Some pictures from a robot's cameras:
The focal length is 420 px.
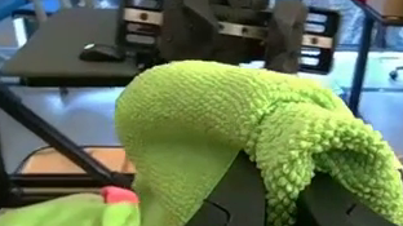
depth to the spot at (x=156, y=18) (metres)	0.336
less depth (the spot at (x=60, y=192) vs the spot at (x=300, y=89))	spot at (x=300, y=89)
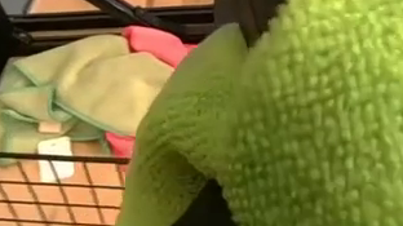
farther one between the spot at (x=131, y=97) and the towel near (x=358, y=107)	spot at (x=131, y=97)
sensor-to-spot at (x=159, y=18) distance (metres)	0.604
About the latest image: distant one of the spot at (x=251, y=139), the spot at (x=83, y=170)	spot at (x=83, y=170)
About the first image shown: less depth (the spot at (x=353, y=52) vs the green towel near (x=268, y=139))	green towel near (x=268, y=139)
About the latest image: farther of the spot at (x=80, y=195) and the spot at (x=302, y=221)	spot at (x=80, y=195)
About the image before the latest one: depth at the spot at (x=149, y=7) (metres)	0.341
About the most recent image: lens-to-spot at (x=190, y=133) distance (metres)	0.089
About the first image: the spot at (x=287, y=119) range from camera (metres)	0.094
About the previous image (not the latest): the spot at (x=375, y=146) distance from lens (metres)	0.091
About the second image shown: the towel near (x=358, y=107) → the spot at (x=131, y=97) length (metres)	0.446
